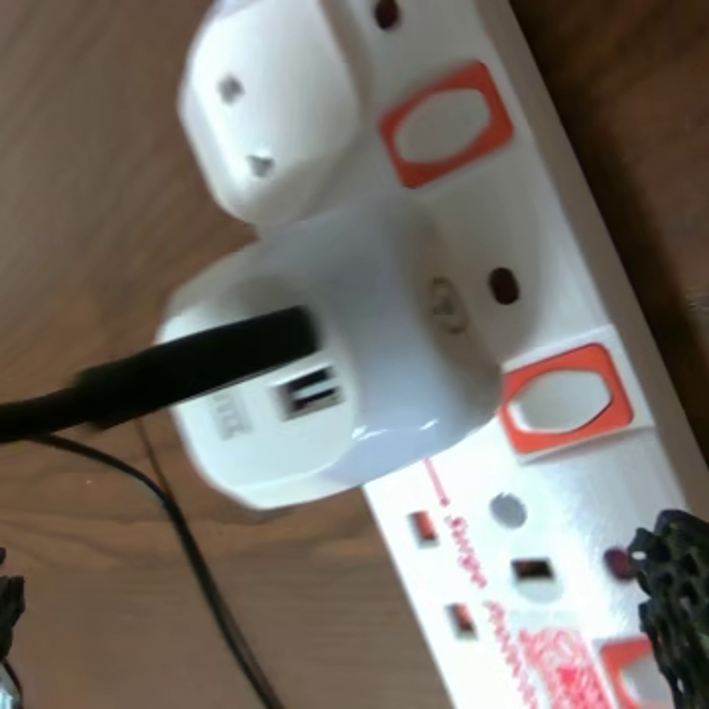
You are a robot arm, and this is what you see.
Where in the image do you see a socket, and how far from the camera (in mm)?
x=603, y=515, 115 millimetres

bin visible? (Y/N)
N

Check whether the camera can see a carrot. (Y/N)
N

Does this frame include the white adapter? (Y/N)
Y

